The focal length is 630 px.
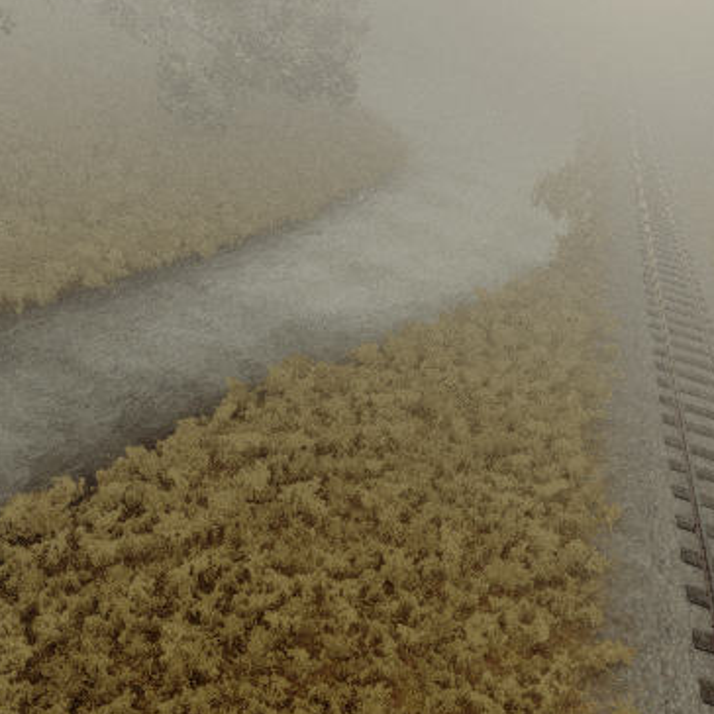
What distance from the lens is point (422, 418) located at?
1586cm

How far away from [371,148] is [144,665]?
30.0m

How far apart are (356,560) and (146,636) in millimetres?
3665

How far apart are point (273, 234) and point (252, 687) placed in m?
17.2

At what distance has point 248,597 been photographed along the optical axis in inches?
423

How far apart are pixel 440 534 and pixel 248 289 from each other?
1070 cm

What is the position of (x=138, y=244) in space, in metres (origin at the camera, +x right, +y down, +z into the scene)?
(-6.73, -3.58, 20.83)

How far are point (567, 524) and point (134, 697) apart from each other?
341 inches

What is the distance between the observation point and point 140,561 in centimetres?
1146

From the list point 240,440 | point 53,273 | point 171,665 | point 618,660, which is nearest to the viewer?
point 171,665

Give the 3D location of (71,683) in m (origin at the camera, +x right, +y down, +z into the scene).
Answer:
(-3.79, 4.43, 9.23)

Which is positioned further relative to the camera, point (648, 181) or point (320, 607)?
point (648, 181)

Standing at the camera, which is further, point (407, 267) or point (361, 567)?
point (407, 267)

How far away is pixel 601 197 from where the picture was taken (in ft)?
106

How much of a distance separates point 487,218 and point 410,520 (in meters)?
20.7

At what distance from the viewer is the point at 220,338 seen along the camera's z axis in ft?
58.1

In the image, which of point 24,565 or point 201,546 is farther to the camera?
point 201,546

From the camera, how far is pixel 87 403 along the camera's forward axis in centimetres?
1481

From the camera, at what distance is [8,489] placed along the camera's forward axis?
12.5 m

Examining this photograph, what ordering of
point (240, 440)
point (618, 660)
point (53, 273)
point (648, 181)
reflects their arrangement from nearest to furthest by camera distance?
point (618, 660)
point (240, 440)
point (53, 273)
point (648, 181)

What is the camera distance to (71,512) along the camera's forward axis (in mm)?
11633

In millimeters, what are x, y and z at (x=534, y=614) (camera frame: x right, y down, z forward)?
(3273, 4693, 11191)

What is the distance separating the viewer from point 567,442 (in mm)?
15130
